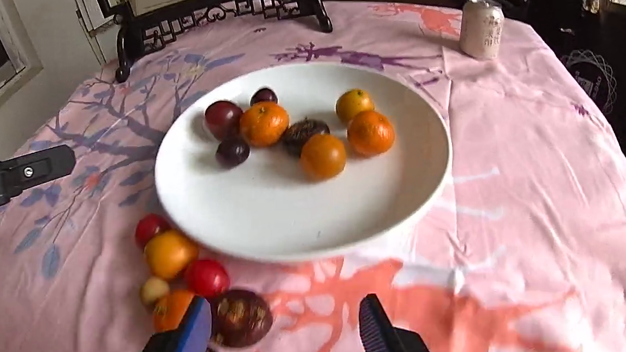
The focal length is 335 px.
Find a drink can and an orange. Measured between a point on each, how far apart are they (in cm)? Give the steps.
Drink can: at (481, 25), depth ~ 35.5 cm
Orange: at (323, 157), depth ~ 25.1 cm
Offset across the image ~ 33.2 cm
Depth offset = 35.5 - 25.1 = 10.4 cm
Straight-line distance = sqrt(offset across the image**2 + depth offset**2) = sqrt(33.2**2 + 10.4**2) = 34.8 cm
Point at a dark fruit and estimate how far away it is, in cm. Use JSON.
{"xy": [240, 317], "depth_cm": 19.6}
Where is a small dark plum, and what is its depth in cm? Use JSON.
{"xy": [232, 151], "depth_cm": 28.2}
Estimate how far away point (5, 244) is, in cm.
29.7
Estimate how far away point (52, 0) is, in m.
0.91
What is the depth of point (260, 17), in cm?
58.4
